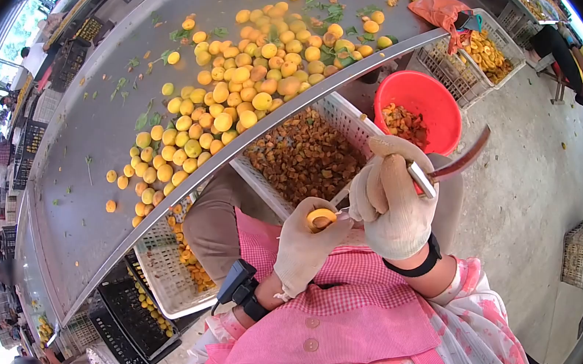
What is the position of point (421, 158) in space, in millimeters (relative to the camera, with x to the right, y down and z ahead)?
(105, -22, 160)

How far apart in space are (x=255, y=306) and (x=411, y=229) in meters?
0.217

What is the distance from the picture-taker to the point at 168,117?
1.760 ft

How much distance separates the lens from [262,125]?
0.434m

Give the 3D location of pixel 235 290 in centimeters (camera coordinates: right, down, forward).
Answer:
(-7.9, 14.9, 28.0)

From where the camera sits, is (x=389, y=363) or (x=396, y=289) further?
(x=396, y=289)

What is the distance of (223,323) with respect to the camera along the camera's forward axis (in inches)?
10.62

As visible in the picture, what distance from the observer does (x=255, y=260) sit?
0.478 meters

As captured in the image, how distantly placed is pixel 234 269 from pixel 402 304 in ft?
0.767

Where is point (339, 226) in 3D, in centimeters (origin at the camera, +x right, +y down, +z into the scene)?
(6.0, 5.4, 27.3)

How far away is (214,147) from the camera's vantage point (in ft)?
1.539

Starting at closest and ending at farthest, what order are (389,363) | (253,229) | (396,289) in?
(389,363), (396,289), (253,229)

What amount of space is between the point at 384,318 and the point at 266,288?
15.5 cm

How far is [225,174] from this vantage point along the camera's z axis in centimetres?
71.8

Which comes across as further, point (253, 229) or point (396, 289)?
point (253, 229)

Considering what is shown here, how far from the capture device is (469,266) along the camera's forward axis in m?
0.229

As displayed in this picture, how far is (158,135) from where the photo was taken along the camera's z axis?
1.655ft

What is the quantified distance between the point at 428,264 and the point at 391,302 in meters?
0.073

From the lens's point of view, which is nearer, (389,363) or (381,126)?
(389,363)

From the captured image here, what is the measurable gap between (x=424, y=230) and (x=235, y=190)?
630 millimetres

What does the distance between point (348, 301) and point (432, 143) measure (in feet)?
2.439

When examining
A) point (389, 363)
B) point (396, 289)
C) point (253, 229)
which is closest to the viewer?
point (389, 363)

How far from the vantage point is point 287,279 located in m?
0.259
